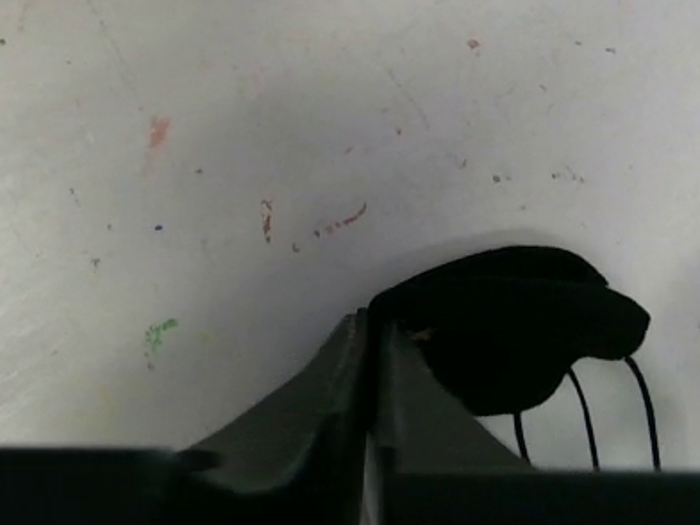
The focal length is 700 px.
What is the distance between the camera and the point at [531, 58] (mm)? Around 165 mm
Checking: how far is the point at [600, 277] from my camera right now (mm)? Around 174 mm
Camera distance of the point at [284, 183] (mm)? Around 147 mm
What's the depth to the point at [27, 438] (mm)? Around 135 mm
